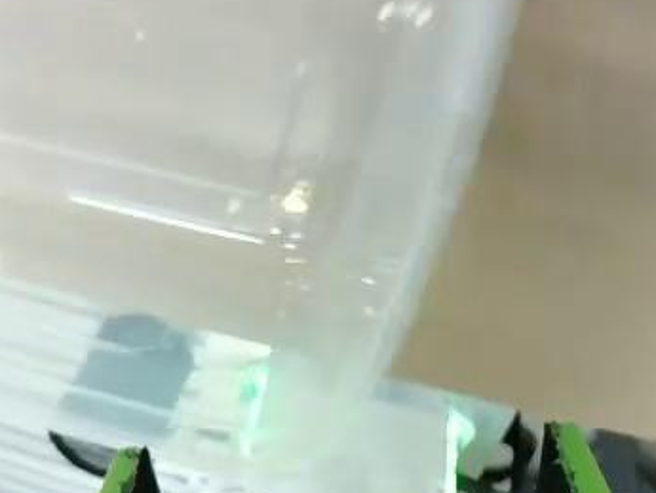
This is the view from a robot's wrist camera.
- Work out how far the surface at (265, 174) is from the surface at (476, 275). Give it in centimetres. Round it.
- Roughly 10 cm
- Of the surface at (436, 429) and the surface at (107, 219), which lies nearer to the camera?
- The surface at (107, 219)
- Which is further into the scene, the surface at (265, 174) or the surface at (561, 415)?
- The surface at (561, 415)
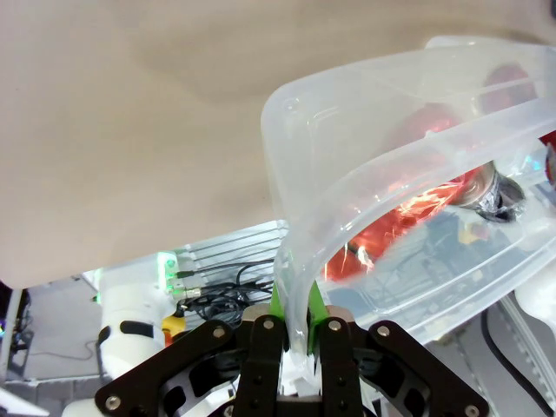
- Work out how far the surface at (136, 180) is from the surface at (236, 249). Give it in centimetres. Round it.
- Roughly 36 cm
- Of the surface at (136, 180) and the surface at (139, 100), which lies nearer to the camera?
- The surface at (139, 100)
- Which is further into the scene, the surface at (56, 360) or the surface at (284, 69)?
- The surface at (56, 360)
